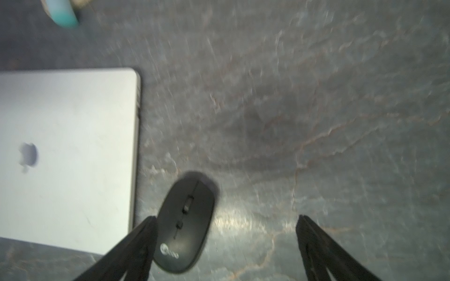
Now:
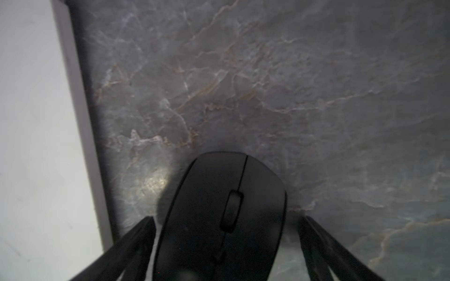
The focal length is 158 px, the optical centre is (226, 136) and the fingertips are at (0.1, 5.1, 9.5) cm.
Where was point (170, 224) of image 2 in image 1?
[161, 210]
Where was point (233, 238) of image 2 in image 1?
[187, 216]
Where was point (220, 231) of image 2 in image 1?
[182, 213]
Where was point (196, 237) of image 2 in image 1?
[171, 215]
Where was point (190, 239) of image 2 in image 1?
[168, 217]
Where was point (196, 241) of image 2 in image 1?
[171, 219]
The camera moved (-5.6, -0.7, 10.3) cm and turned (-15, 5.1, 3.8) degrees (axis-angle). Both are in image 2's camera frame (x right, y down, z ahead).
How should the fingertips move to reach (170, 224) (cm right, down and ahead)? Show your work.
In image 1: (161, 210)
Lens distortion: small
With the camera's turn undone = (161, 210) rotated by (15, -5.1, -3.8) degrees = (154, 170)
Disparity in y = 170 - 224 = -54 px
Pixels from centre = 170 - 136 = 34 px
Depth = (focal length * move down - pixels from centre * move ahead) / disparity = (158 * (-0.7) - 34 * 10.3) / (-54) = (-110.6 - 350.2) / (-54) = -460.8 / (-54) = 8.5 cm
Right of the camera: about -3.0 cm
Down from the camera: about 4.4 cm
From the fingertips = (right, down, depth) - fingertips = (-3.0, 4.4, 8.5) - (0.1, 5.1, 9.5) = (-3.1, -0.7, -1.0) cm
If I closed now, would that point be between the fingertips? maybe
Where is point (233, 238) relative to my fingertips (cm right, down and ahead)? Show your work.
In image 1: (187, 216)
Lens distortion: small
With the camera's turn undone = (187, 216) rotated by (15, -5.1, -3.8) degrees = (180, 173)
Disparity in y = 173 - 238 = -65 px
Pixels from centre = 173 - 136 = 37 px
Depth = (focal length * move down - pixels from centre * move ahead) / disparity = (158 * (-0.7) - 37 * 10.3) / (-65) = (-110.6 - 381.1) / (-65) = -491.7 / (-65) = 7.6 cm
Right of the camera: about 0.3 cm
Down from the camera: about 4.5 cm
From the fingertips = (right, down, depth) - fingertips = (0.3, 4.5, 7.6) - (0.1, 5.1, 9.5) = (0.2, -0.6, -1.9) cm
If I closed now, would that point be between the fingertips? maybe
